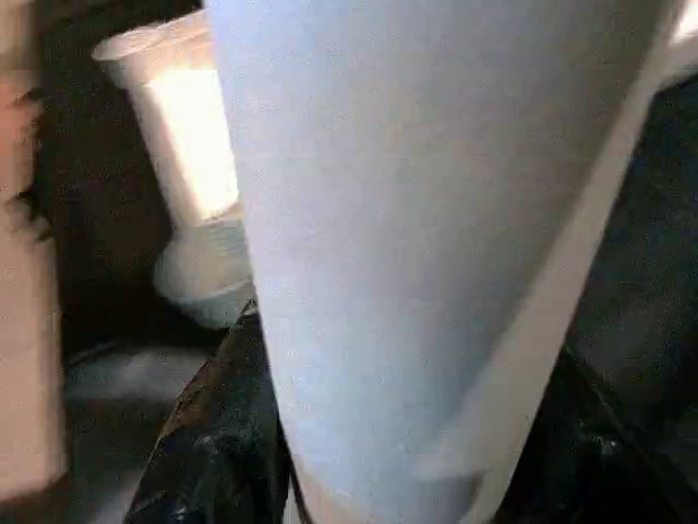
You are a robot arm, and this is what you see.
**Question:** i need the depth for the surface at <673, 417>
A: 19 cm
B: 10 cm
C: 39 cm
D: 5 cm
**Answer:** A

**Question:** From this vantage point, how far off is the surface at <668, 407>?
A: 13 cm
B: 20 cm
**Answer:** B

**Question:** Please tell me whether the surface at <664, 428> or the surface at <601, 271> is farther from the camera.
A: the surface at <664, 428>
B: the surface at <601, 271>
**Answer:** B

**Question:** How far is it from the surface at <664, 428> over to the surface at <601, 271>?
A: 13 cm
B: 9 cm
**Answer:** B

